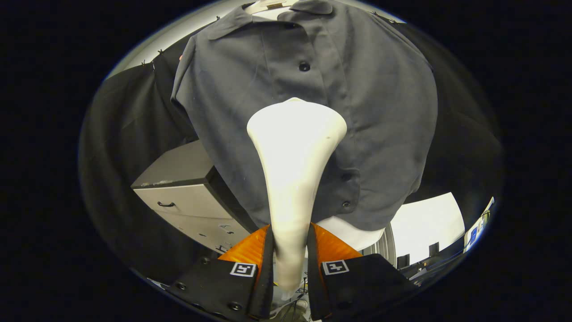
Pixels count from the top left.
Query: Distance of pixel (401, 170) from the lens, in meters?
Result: 0.215 meters
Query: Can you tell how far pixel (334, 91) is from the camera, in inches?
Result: 6.6 inches
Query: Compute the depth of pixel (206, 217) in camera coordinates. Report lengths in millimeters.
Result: 387 millimeters
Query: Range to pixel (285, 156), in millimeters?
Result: 121 millimeters
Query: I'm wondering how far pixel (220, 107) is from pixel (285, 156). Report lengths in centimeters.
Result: 16.3 centimeters
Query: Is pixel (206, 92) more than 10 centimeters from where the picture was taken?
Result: yes
